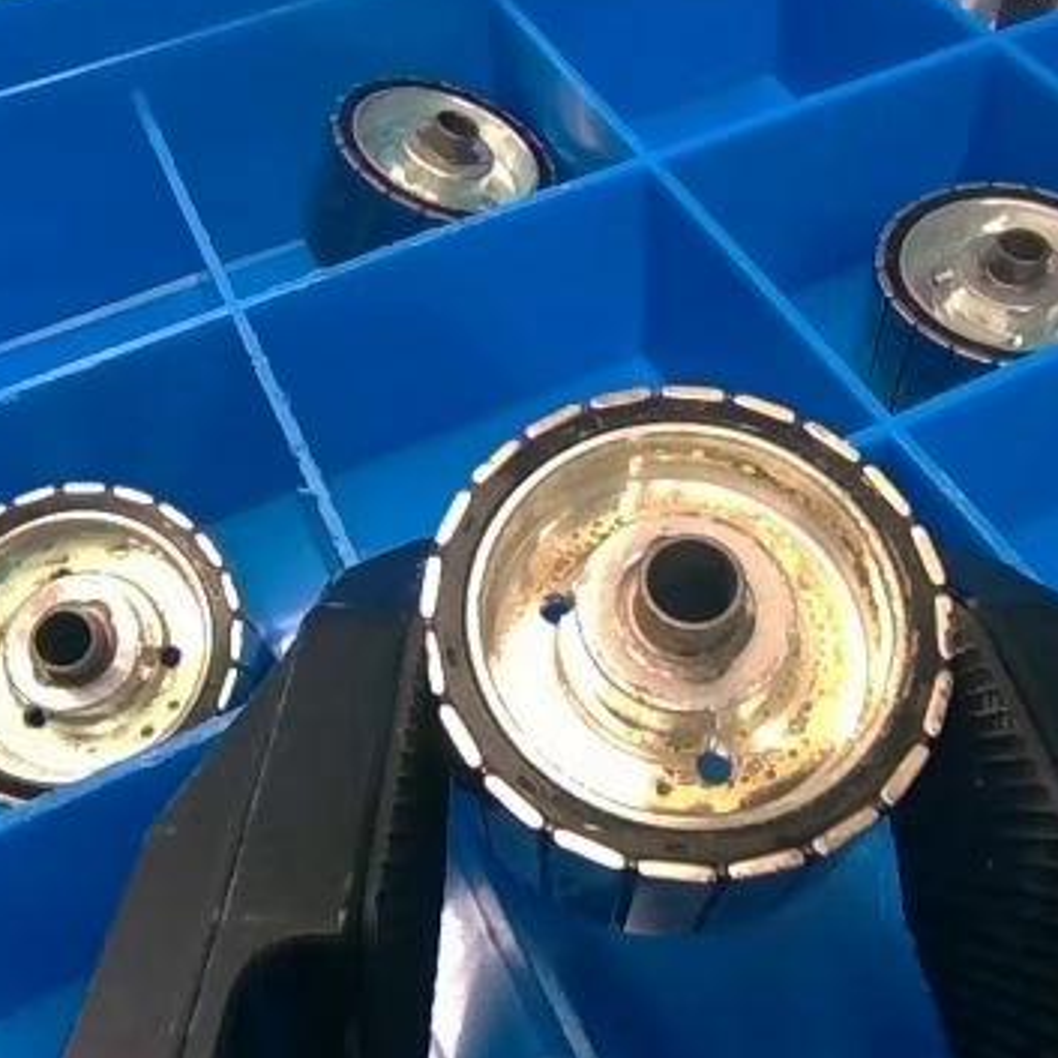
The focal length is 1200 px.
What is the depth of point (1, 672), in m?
0.129
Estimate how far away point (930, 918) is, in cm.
8.3
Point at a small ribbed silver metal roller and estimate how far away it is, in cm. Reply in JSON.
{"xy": [687, 603], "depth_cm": 8.1}
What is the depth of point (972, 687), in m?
0.078
